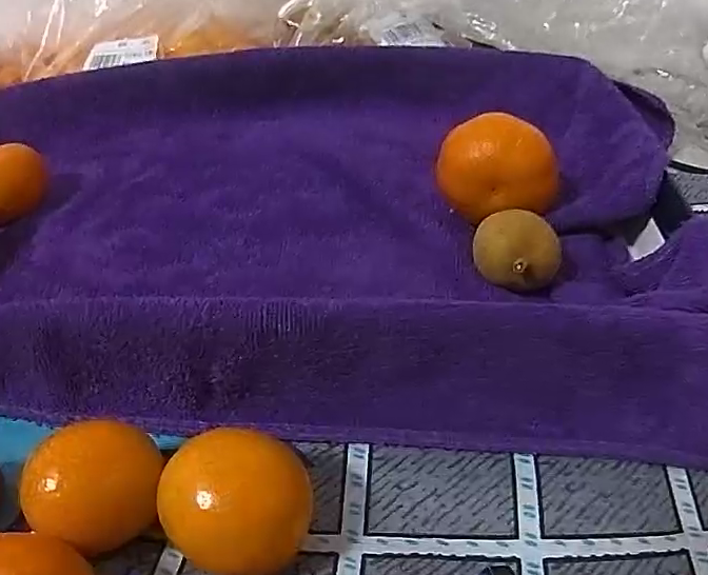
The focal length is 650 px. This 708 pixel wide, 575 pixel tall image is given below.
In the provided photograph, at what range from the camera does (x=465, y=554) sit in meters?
0.138

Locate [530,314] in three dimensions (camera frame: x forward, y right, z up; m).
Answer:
(0.149, 0.041, -0.005)

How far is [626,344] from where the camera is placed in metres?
0.147

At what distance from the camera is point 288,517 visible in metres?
0.128

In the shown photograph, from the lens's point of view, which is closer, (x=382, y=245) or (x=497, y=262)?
(x=497, y=262)

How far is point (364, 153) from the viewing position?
11.13 inches

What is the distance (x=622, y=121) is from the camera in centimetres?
24.9

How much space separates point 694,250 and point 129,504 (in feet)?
0.557

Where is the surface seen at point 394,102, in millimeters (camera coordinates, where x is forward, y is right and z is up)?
(312, 21, 92)

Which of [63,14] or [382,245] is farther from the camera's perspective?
[63,14]

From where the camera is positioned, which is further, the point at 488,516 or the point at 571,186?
the point at 571,186

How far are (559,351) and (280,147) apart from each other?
18.2cm

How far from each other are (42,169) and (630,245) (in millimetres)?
244

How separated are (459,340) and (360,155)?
14.9cm

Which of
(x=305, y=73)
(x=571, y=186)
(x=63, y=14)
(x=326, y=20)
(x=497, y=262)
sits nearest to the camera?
(x=497, y=262)

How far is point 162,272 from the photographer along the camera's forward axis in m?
0.222

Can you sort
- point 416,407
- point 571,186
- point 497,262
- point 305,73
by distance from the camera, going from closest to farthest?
point 416,407, point 497,262, point 571,186, point 305,73

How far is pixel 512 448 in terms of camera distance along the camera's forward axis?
0.520 ft

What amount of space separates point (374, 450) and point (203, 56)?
0.238 meters

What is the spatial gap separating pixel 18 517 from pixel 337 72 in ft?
0.816

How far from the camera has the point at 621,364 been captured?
148 millimetres

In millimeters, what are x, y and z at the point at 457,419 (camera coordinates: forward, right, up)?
(158, 26, -32)

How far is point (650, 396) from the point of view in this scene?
14.9cm
